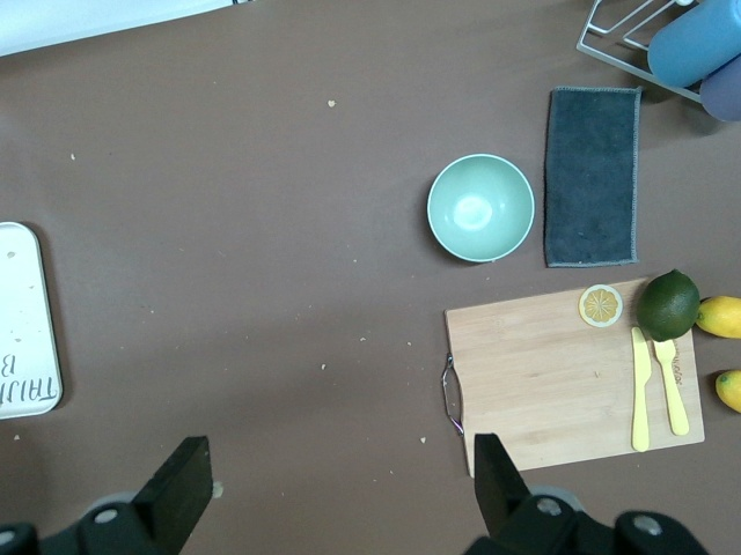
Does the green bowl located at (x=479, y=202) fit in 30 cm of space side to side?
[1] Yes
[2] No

[1]

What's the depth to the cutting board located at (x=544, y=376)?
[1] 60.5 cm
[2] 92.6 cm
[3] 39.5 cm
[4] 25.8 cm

[1]

